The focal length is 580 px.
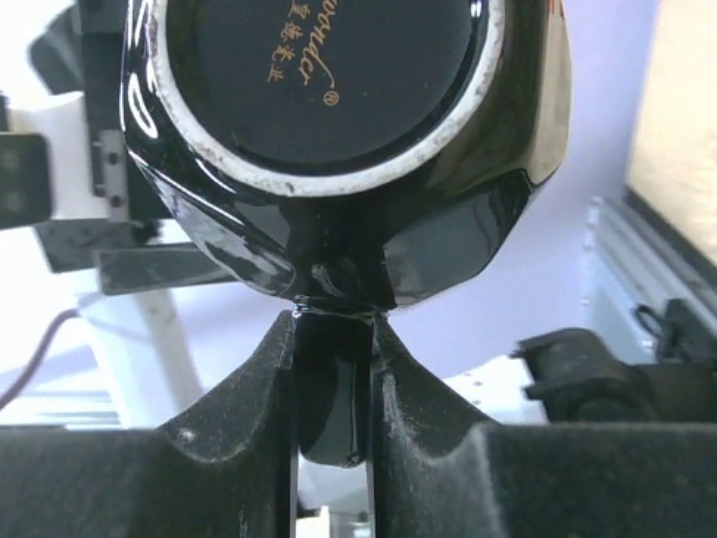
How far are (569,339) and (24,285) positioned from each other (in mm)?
660

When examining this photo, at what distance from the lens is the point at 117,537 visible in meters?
0.032

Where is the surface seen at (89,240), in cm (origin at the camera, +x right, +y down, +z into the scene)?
(-16.1, -1.7, 33.9)

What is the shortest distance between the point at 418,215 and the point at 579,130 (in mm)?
611

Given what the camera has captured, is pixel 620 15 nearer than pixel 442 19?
No

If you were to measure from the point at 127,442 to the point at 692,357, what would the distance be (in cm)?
53.7

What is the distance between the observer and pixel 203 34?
0.080 meters

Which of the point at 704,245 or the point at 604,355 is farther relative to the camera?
the point at 704,245

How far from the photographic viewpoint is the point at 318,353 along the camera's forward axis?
120 millimetres

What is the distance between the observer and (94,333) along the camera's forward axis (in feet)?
1.275

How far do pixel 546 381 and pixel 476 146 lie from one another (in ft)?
1.234

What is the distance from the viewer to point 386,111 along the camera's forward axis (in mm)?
76

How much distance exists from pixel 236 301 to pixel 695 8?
1.834 feet

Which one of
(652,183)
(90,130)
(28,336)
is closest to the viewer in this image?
(90,130)

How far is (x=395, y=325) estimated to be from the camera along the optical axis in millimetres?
770

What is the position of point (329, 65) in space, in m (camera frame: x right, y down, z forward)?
(-0.004, -0.027, 0.076)

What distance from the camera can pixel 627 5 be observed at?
56.3 centimetres

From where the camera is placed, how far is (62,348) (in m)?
0.776

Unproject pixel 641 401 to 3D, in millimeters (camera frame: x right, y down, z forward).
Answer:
(194, 91, 402)

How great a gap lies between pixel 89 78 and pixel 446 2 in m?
0.224

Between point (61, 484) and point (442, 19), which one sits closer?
point (61, 484)

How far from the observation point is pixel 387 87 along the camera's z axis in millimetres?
76

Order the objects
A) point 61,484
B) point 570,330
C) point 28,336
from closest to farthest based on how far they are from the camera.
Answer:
1. point 61,484
2. point 570,330
3. point 28,336
